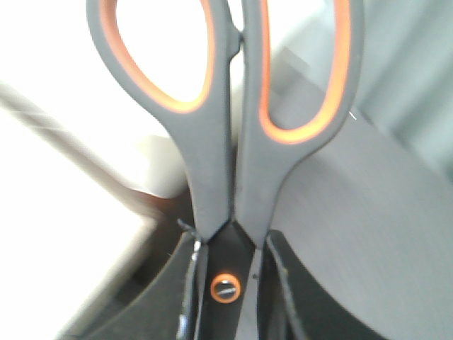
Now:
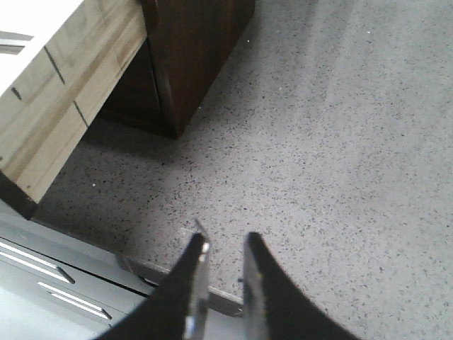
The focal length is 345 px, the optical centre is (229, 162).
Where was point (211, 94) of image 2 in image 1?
hidden
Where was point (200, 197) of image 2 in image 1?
out of view
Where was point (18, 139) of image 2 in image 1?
out of view
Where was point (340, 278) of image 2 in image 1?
out of view
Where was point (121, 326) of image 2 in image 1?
on the gripper
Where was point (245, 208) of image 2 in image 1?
out of view
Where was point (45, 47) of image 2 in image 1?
out of view
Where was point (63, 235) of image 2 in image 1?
out of view
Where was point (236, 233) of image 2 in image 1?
out of view
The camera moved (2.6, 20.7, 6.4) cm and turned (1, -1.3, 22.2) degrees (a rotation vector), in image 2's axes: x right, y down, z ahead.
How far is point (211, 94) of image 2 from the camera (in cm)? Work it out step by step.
In image 1: hidden, so can't triangulate
Estimated depth ≈ 38.5 cm
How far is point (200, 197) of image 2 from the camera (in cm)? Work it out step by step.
In image 1: out of view, so can't triangulate
Estimated depth ≈ 30.7 cm
